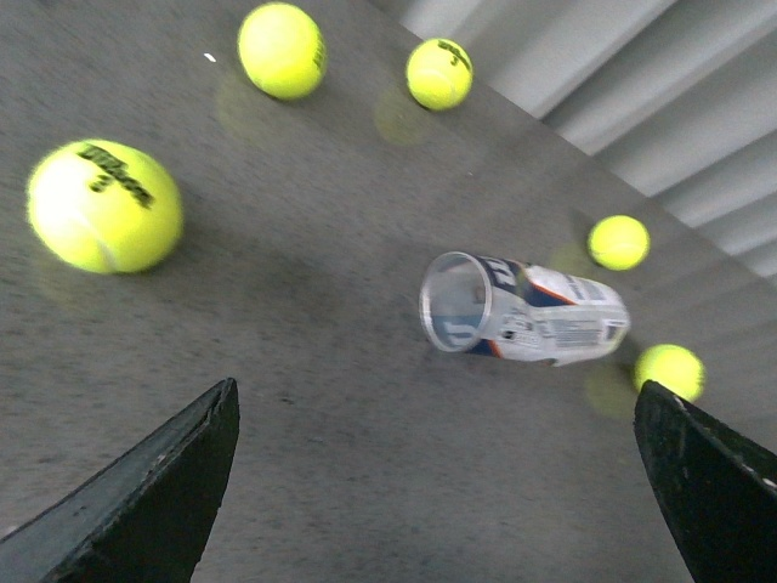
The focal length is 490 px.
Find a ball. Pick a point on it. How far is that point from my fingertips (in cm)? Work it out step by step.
Where the fingertips would meet: at (430, 400), depth: about 10.2 cm
Ball: at (103, 203), depth: about 22.1 cm
Ahead = object depth - fingertip depth = 22.1 - 10.2 = 11.9 cm
Right of the fingertips: about -13.9 cm
Down from the fingertips: about -6.5 cm
Total distance = sqrt(ahead^2 + right^2 + down^2) = sqrt(11.9^2 + (-13.9)^2 + (-6.5)^2) = 19.4 cm
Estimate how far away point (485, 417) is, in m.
0.390
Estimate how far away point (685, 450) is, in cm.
8.4
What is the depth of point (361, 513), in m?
0.298
